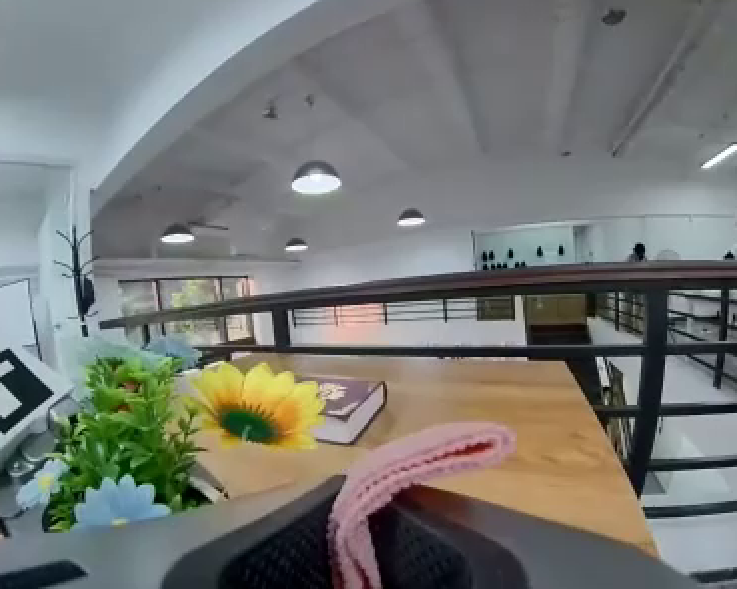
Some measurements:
Can you tell how far the surface at (x=202, y=72) is from the camera? [centimeters] Reply in plain English.

Estimated at 129.5 cm.

Can you tell how far the surface at (x=356, y=408) is from the camera? [centimeters] Reply in plain English.

Estimated at 40.3 cm.

Can you tell how far the surface at (x=460, y=408) is from the camera? [centimeters] Reply in plain English.

Estimated at 47.7 cm.

Can you tell how far the surface at (x=474, y=382) is from the camera? [centimeters] Reply in plain English.

Estimated at 59.8 cm.

Can you tell how far the surface at (x=176, y=100) is from the camera? [centimeters] Reply in plain English.

Estimated at 140.2 cm.

Can you tell how far the surface at (x=448, y=404) is from the camera? [centimeters] Reply in plain English.

Estimated at 49.6 cm.

